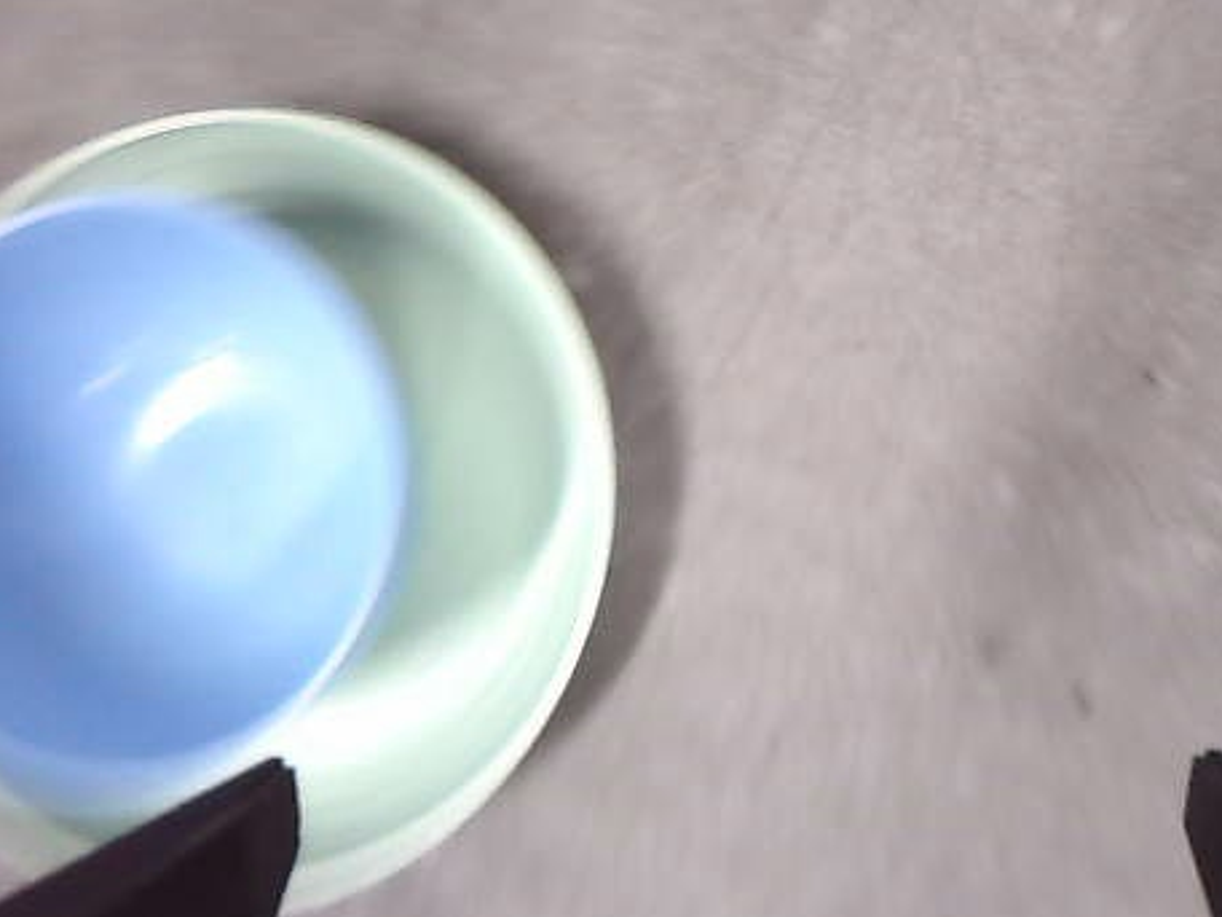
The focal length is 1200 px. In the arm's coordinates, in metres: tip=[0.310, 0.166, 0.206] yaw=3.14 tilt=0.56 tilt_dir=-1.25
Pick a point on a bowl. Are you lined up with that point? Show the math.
Bowl: at (140, 433)
Going straight down, the gripper lands at: (881, 737)
Offset right in the picture ≈ -0.190 m
Offset up in the picture ≈ 0.076 m
Picture right, in the arm's axes = (cos(yaw), sin(yaw)) = (cos(3.14), sin(3.14)) = (-1.000, 0.002)
Picture up, in the arm's axes = (-sin(yaw), cos(yaw)) = (-0.002, -1.000)
Move = offset right × picture right + offset up × picture up = -0.190 × (-1.000, 0.002) + 0.076 × (-0.002, -1.000) = (0.190, -0.076) m
New position = tip + move = (0.310, 0.166) + (0.190, -0.076) = (0.500, 0.090) m
Length of the move = √(0.190² + (-0.076)²) = 0.205 m
Lined up (within 0.02 m)? 0.205 ≥ 0.02, so no
